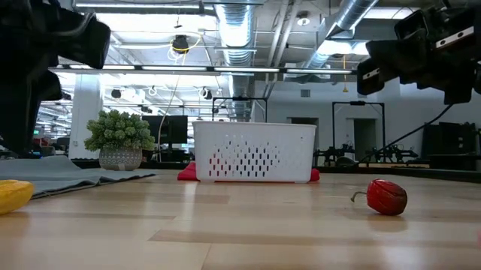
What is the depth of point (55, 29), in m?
0.229
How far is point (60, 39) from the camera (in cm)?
23.9
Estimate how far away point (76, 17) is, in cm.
24.0
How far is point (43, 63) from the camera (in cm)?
21.3
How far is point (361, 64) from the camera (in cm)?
45.4
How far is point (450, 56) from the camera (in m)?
0.373
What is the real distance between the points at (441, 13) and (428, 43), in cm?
6.5
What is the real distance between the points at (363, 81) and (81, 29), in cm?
44.1
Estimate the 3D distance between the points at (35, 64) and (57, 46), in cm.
5.8
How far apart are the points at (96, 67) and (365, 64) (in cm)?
43.4
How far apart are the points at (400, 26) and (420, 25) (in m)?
0.032
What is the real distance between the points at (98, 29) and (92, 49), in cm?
2.0
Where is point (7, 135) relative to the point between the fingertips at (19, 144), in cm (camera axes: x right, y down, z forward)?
0.3, -0.8, -1.4
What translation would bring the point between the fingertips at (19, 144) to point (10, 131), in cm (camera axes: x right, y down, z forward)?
0.4, -1.1, -1.4
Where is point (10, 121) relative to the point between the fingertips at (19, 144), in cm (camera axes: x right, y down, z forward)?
0.5, -2.0, -1.4
